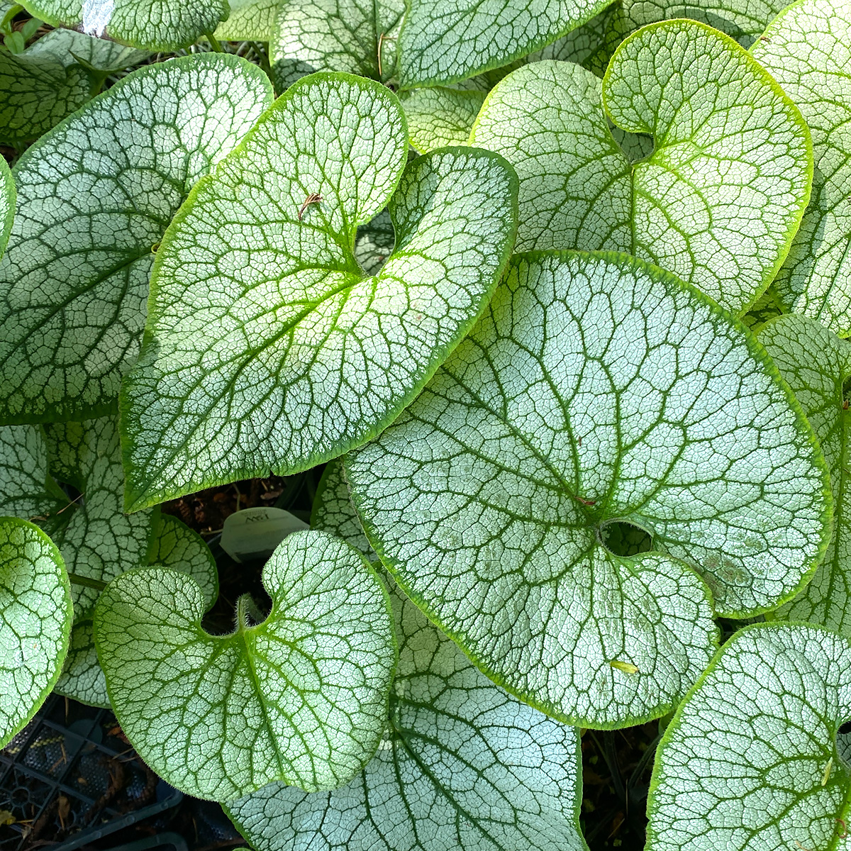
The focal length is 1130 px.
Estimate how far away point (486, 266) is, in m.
0.270
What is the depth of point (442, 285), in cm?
27.2
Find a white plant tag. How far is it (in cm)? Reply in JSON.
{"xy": [257, 532], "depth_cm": 33.5}
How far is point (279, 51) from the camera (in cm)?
34.8
